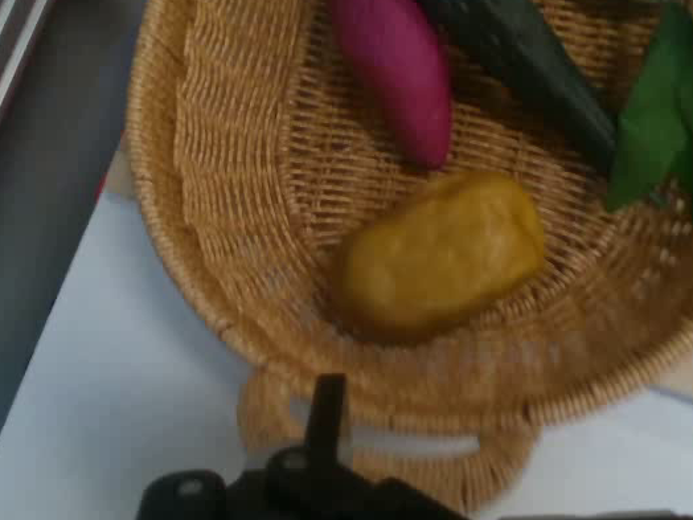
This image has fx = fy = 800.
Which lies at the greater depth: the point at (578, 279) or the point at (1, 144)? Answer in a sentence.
Of the pair the point at (578, 279) and the point at (1, 144), the one farther out is the point at (1, 144).

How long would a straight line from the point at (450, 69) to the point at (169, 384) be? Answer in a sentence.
The Euclidean distance from the point at (450, 69) to the point at (169, 384) measures 19.8 centimetres.

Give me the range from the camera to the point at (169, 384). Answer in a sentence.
The point at (169, 384) has a depth from the camera of 38.0 centimetres.

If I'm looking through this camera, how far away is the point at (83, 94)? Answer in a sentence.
The point at (83, 94) lies at roughly 44.3 centimetres from the camera.

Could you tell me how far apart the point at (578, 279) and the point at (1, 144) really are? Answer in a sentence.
The real-world distance between the point at (578, 279) and the point at (1, 144) is approximately 31.4 centimetres.

